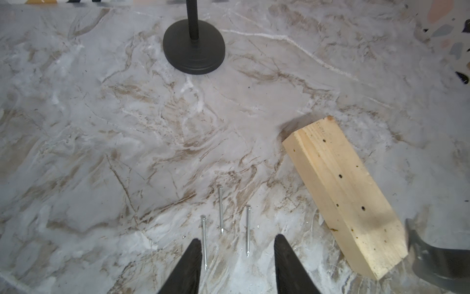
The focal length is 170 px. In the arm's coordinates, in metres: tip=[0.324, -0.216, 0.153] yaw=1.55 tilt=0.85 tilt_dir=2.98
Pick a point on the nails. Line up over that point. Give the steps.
Nails: pixel (221, 208)
Where the gripper would land: (216, 231)
Error right in the picture ≈ 0.005 m
Error up in the picture ≈ 0.028 m
Picture right, in the arm's axes = (cos(yaw), sin(yaw)) = (cos(1.55), sin(1.55)) = (0.021, 1.000)
Picture up, in the arm's axes = (-sin(yaw), cos(yaw)) = (-1.000, 0.021)
Move = error right · picture right + error up · picture up = 0.005 · (0.021, 1.000) + 0.028 · (-1.000, 0.021) = (-0.028, 0.006) m
Goal = tip + move = (0.324, -0.216) + (-0.028, 0.006) = (0.296, -0.210) m
Distance to move = √((-0.028)² + 0.006²) = 0.029 m
Lined up already (within 0.02 m)? 0.029 ≥ 0.02, so no
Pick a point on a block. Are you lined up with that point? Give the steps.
Block: pixel (343, 193)
Where the gripper would land: (216, 231)
Error right in the picture ≈ 0.168 m
Error up in the picture ≈ 0.045 m
Picture right, in the arm's axes = (cos(yaw), sin(yaw)) = (cos(1.55), sin(1.55)) = (0.021, 1.000)
Picture up, in the arm's axes = (-sin(yaw), cos(yaw)) = (-1.000, 0.021)
Move = error right · picture right + error up · picture up = 0.168 · (0.021, 1.000) + 0.045 · (-1.000, 0.021) = (-0.041, 0.169) m
Goal = tip + move = (0.324, -0.216) + (-0.041, 0.169) = (0.283, -0.047) m
Distance to move = √((-0.041)² + 0.169²) = 0.174 m
Lined up (within 0.02 m)? 0.174 ≥ 0.02, so no
